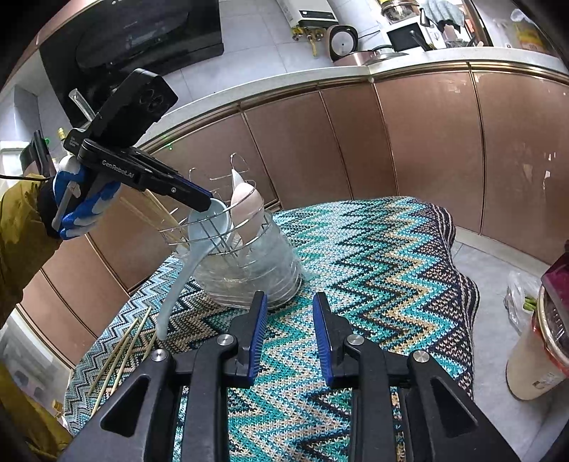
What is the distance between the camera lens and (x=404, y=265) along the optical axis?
223 mm

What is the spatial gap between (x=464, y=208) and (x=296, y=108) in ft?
2.431

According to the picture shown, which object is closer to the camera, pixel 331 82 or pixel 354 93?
pixel 331 82

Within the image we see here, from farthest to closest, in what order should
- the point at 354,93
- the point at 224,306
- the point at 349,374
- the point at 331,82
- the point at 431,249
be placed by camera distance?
the point at 354,93 → the point at 331,82 → the point at 224,306 → the point at 431,249 → the point at 349,374

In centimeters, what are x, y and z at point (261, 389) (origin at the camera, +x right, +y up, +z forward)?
(-2.5, -13.1, 16.3)

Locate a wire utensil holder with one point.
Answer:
(248,277)

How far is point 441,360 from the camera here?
123 mm

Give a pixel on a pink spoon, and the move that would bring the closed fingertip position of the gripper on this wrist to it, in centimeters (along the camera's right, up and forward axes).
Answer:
(247, 209), offset (-3.9, 6.6, 6.6)

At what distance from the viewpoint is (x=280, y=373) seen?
17.3cm

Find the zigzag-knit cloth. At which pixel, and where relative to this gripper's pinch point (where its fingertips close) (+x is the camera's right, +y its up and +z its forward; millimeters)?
(355, 248), offset (86, 27, 152)

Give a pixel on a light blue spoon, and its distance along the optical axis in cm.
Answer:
(209, 220), 19.9 cm

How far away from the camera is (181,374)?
0.206ft

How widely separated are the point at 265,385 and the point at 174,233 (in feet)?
0.614

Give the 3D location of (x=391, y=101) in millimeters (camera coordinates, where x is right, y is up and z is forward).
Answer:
(418, 579, 692)

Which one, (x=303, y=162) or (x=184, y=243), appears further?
(x=303, y=162)

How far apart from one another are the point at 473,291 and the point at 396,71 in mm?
844

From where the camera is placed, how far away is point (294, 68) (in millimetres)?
1051

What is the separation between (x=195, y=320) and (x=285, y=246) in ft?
0.559

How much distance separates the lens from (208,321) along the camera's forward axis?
10.39 inches

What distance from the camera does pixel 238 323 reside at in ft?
0.301

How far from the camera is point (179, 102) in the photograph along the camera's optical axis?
854mm
